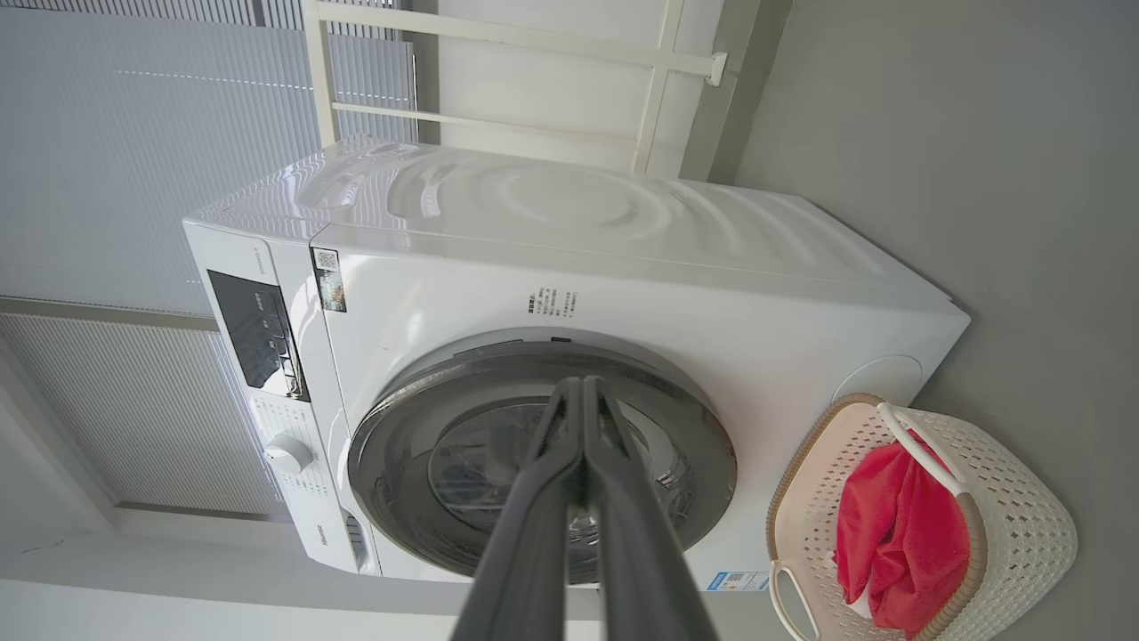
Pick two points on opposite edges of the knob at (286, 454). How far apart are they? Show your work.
True size ≈ 5.7 cm
Opposite edges: (271, 439), (302, 469)
Apparent size = sqrt((302 - 271)^2 + (469 - 439)^2) = 43 px
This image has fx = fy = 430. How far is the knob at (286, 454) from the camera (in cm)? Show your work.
Depth = focal length * true size / apparent size = 430 * 5.7 / 43 = 57.0 cm
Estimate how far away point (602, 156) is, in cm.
132.9
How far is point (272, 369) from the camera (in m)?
0.52
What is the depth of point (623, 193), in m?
0.75
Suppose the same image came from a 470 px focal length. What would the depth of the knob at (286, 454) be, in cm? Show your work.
Depth = focal length * true size / apparent size = 470 * 5.7 / 43 = 62.3 cm
